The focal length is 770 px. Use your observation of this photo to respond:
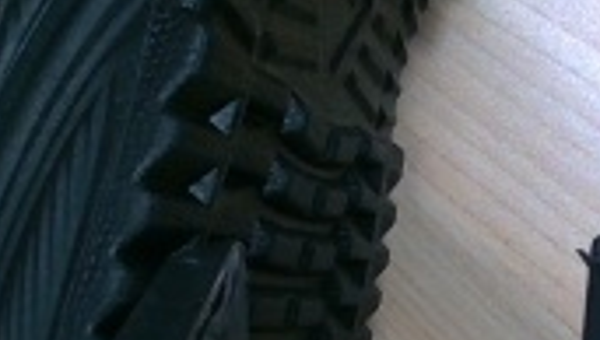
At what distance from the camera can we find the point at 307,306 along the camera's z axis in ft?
0.427

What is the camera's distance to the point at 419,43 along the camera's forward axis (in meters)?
0.181

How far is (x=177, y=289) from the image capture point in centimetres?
8.6

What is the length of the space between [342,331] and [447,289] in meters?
0.033

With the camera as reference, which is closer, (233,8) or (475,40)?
(233,8)

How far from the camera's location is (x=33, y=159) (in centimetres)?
10.1

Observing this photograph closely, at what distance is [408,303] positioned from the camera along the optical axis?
168 millimetres

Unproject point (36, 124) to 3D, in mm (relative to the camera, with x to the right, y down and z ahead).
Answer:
(-34, -6, 102)

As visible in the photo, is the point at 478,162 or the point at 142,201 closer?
the point at 142,201

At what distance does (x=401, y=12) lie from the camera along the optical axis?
0.151m

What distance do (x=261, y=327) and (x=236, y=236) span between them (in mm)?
15

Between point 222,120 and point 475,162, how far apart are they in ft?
0.284

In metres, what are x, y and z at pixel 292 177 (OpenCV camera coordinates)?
(-0.001, 0.001, 0.119)

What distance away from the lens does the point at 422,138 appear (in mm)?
176

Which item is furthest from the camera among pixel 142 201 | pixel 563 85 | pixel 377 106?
pixel 563 85

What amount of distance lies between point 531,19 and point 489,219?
48mm

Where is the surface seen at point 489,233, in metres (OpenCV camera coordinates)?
(0.043, 0.014, 0.168)

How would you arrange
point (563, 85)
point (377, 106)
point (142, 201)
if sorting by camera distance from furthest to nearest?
point (563, 85)
point (377, 106)
point (142, 201)

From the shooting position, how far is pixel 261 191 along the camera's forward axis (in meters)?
0.115

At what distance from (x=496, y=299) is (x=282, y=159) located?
0.072 metres

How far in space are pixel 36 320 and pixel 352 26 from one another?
72 millimetres

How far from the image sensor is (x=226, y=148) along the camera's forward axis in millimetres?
102
